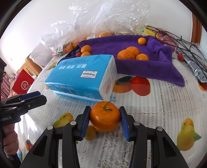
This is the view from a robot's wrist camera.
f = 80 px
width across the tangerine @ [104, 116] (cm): 4.1
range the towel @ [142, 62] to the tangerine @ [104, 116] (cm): 12.8
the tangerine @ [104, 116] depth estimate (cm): 9.3
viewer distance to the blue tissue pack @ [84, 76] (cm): 11.8
